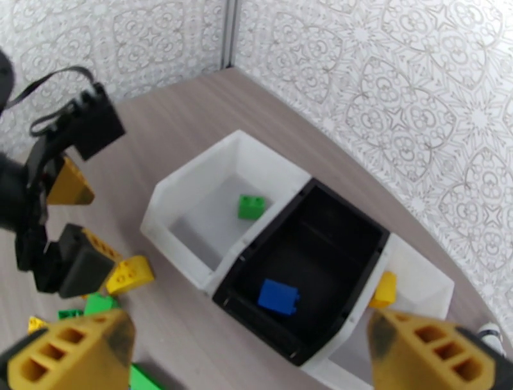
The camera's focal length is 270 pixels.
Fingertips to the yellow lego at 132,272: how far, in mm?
238 mm

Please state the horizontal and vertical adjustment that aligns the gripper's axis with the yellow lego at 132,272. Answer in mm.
left: 143 mm, down: 119 mm

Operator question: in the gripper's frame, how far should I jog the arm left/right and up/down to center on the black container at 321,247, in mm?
right: 89 mm, down: 137 mm

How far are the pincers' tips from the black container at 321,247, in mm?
279 mm

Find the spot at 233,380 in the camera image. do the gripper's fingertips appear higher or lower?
higher

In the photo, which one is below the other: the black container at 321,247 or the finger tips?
the finger tips

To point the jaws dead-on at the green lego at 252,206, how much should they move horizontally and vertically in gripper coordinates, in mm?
left: 5 mm, down: 84 mm

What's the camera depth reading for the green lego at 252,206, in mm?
348 mm

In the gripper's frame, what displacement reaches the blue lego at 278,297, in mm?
right: 24 mm, down: 135 mm, forward: 137 mm

